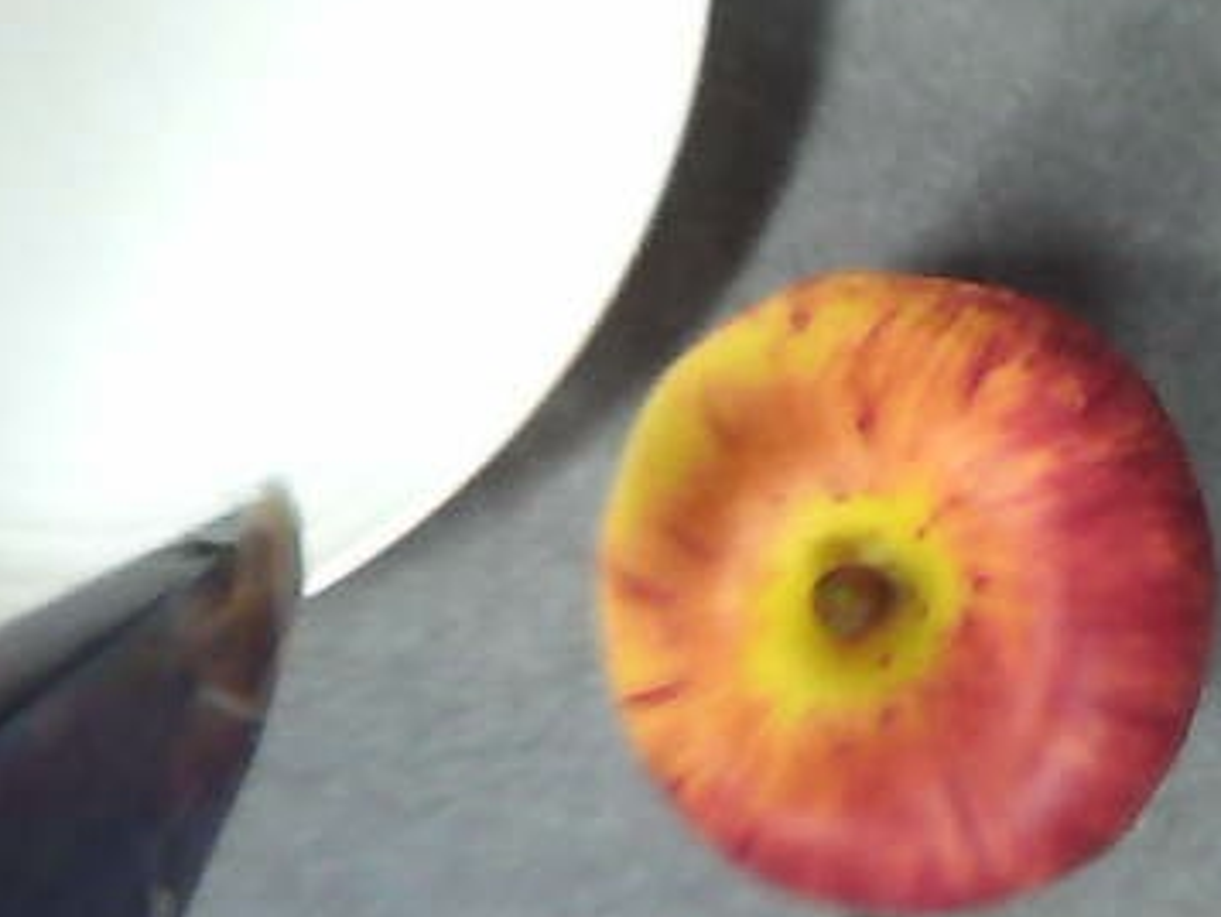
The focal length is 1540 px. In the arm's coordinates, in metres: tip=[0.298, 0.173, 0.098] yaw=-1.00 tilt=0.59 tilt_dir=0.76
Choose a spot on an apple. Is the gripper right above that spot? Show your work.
Apple: pixel (908, 593)
Going straight down, the gripper lands at: (868, 540)
Error right in the image: about 0.003 m
Error up in the image: about -0.006 m
Image right, in the arm's axes = (cos(yaw), sin(yaw)) = (cos(-1.00), sin(-1.00)) = (0.540, -0.841)
Image up, in the arm's axes = (-sin(yaw), cos(yaw)) = (0.841, 0.540)
Move = error right * image right + error up * image up = 0.003 * (0.540, -0.841) + (-0.006) * (0.841, 0.540) = (-0.003, -0.006) m
Target = tip + move = (0.298, 0.173) + (-0.003, -0.006) = (0.295, 0.167) m
Length of the move = sqrt((-0.003)^2 + (-0.006)^2) = 0.007 m
Lined up (within 0.02 m)? 0.007 < 0.02, so yes
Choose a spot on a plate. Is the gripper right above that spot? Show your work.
Plate: pixel (148, 1)
Going straight down, the gripper lands at: (868, 540)
Error right in the image: about -0.123 m
Error up in the image: about 0.085 m
Image right, in the arm's axes = (cos(yaw), sin(yaw)) = (cos(-1.00), sin(-1.00)) = (0.540, -0.841)
Image up, in the arm's axes = (-sin(yaw), cos(yaw)) = (0.841, 0.540)
Move = error right * image right + error up * image up = -0.123 * (0.540, -0.841) + 0.085 * (0.841, 0.540) = (0.005, 0.149) m
Target = tip + move = (0.298, 0.173) + (0.005, 0.149) = (0.303, 0.322) m
Length of the move = sqrt(0.005^2 + 0.149^2) = 0.149 m
Lined up (within 0.02 m)? 0.149 >= 0.02, so no
